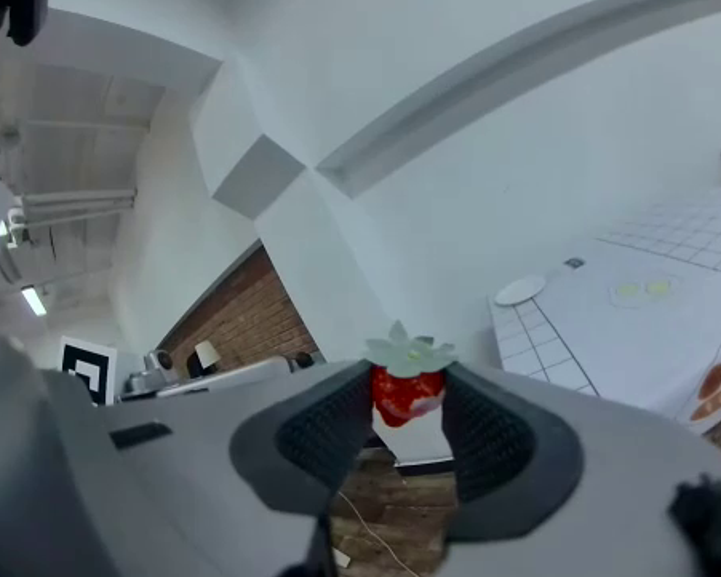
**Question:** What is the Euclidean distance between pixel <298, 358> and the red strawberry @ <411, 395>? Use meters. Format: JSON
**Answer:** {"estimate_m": 1.181}

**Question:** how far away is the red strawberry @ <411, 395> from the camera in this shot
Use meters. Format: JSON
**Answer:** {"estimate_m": 0.104}

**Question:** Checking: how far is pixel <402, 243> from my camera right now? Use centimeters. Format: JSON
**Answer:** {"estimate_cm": 94.7}

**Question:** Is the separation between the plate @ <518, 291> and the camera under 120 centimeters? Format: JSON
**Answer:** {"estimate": true}

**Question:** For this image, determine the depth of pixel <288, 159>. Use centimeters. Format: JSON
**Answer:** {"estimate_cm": 80.6}

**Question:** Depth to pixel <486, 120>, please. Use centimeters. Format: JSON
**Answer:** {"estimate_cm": 63.6}

